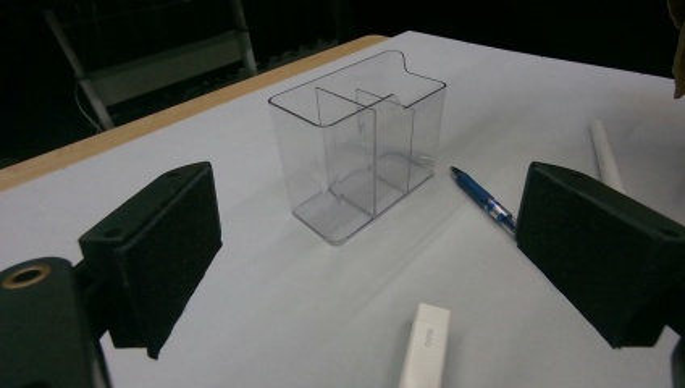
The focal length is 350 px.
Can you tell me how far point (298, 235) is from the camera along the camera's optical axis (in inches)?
11.03

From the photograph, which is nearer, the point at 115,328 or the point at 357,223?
the point at 115,328

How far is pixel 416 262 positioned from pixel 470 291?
0.135 feet

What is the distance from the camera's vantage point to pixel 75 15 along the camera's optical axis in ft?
5.442

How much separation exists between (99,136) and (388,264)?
444mm

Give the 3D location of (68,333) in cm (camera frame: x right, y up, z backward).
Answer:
(-3.7, -1.9, -4.7)

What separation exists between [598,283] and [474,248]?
201 millimetres

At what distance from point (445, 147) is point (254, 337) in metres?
0.253

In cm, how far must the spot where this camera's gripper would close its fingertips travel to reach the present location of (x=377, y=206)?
17.1

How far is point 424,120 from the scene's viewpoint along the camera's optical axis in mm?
268

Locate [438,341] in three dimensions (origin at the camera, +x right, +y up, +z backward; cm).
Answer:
(5.1, -7.8, -18.4)

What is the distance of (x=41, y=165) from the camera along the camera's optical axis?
1.394 feet

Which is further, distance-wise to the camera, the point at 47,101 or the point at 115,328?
the point at 47,101

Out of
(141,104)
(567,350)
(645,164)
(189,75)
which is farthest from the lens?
(141,104)

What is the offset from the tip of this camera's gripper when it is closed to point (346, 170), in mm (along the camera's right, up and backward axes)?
(-7, 18, -122)

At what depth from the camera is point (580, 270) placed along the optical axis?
2.67 inches

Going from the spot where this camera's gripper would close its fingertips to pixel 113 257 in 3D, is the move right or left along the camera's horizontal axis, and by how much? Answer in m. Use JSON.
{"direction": "left", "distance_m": 0.050}

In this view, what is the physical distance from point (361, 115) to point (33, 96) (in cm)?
199.1

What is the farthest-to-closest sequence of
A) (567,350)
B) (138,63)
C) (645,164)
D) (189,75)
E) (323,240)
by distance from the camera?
(189,75) > (138,63) > (645,164) > (323,240) > (567,350)

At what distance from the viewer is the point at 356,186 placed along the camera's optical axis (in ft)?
0.817

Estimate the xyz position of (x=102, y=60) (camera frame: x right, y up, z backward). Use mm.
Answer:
(-1250, 697, -1811)

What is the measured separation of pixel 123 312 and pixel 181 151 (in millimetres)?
361

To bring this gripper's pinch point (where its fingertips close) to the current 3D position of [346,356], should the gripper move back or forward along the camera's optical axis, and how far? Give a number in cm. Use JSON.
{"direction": "forward", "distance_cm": 9.2}

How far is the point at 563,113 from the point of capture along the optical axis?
393 millimetres

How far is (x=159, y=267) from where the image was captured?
71 millimetres

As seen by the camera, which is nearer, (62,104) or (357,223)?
(357,223)

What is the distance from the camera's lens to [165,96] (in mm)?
2104
